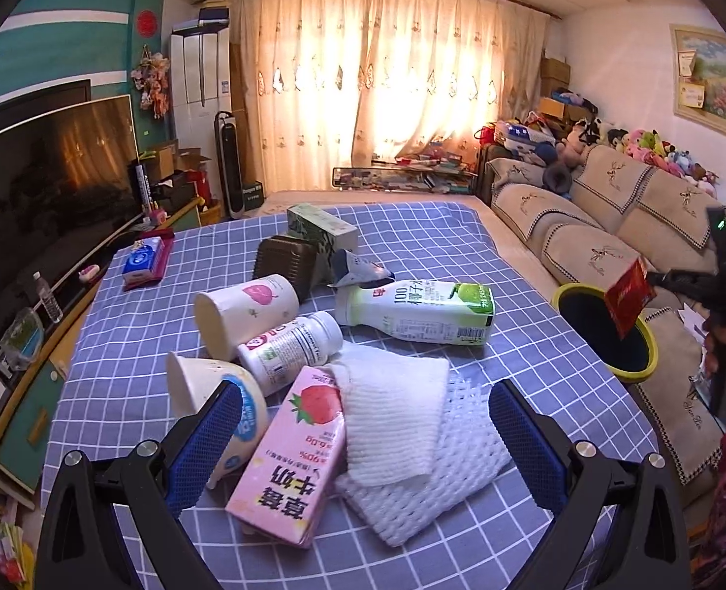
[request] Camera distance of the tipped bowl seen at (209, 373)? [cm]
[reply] The camera is 16 centimetres from the tipped bowl seen at (209, 373).
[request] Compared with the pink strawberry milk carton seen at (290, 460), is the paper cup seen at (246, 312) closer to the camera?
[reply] No.
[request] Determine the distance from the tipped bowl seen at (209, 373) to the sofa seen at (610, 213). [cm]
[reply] They're about 217 centimetres apart.
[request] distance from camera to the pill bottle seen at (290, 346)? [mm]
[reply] It's about 230 millimetres away.
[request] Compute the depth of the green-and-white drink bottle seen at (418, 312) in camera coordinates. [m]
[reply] About 0.27 metres from the camera.
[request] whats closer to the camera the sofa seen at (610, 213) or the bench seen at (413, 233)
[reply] It's the bench.
